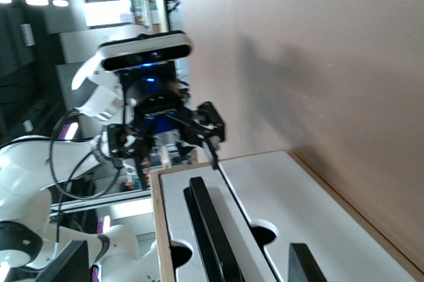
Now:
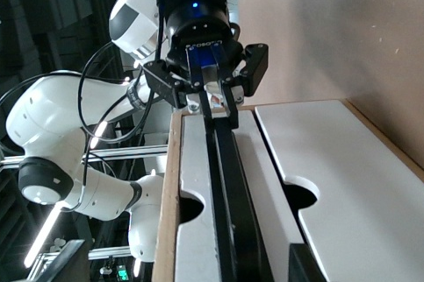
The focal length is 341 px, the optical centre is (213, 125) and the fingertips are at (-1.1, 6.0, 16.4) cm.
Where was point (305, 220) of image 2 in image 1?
[270, 253]
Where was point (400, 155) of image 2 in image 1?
[334, 194]
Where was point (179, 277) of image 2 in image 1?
out of view
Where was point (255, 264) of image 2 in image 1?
out of view
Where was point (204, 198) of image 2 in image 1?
[191, 244]
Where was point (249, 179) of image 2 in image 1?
[223, 225]
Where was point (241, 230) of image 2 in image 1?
[227, 265]
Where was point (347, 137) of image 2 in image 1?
[293, 183]
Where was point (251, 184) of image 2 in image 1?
[225, 229]
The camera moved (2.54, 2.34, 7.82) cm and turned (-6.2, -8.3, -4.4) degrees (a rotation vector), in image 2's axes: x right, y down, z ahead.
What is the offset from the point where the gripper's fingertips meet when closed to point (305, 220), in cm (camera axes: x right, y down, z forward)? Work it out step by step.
Same point in image 1: (270, 253)
Lens distortion: small
Corrected for the turn = (270, 253) rotated by (6.2, 8.3, 4.4) degrees = (311, 222)
Disparity in x = 311 - 305 = 6 px, too small to triangulate
Depth by eye ≈ 21.8 cm
Right of the camera = (x - centre x) × depth / focal length = (305 - 213) × 21.8 / 341 = 5.9 cm
Down from the camera = (y - centre y) × depth / focal length = (220 - 125) × 21.8 / 341 = 6.1 cm
From the fingertips = (right, down, depth) - fingertips = (5.9, 6.1, 21.8) - (-1.1, 6.0, 16.4) = (7.0, 0.1, 5.4) cm
Would the fingertips close on that exact spot? no
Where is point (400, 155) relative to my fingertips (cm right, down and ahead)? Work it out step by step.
Same point in image 1: (334, 194)
Lens distortion: small
Corrected for the turn = (334, 194) rotated by (6.2, 8.3, 4.4) degrees = (386, 171)
Disparity in y = 171 - 155 = 16 px
Pixels from centre = 171 - 125 = 46 px
Depth = (focal length × move down - pixels from centre × move ahead) / disparity = (341 × 2.34 - 46 × 7.82) / 16 = (797.94 - 359.72) / 16 = 438.22 / 16 = 27.4 cm
Right of the camera ≈ 15.2 cm
Down from the camera ≈ 2.4 cm
From the fingertips = (right, down, depth) - fingertips = (15.2, 2.4, 27.4) - (-1.1, 6.0, 16.4) = (16.3, -3.6, 11.0) cm
Would the fingertips close on that exact spot? no
